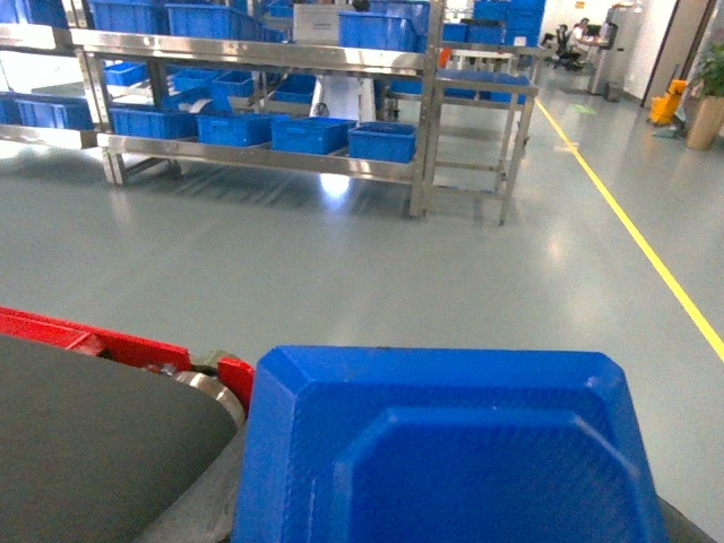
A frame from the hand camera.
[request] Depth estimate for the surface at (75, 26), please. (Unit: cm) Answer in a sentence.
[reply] In camera coordinates, the surface at (75, 26) has a depth of 250.0 cm.
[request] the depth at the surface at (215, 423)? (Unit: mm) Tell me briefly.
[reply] The surface at (215, 423) is at a depth of 383 mm.
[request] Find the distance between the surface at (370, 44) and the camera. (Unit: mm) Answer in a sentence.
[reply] From the viewpoint of this photo, the surface at (370, 44) is 2251 mm away.
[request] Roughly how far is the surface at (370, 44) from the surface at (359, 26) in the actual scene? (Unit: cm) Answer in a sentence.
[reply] In the real scene, the surface at (370, 44) and the surface at (359, 26) are separated by 9.7 cm, point to point.
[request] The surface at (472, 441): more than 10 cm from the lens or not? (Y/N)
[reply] N
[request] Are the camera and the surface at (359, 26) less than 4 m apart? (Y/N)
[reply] Y
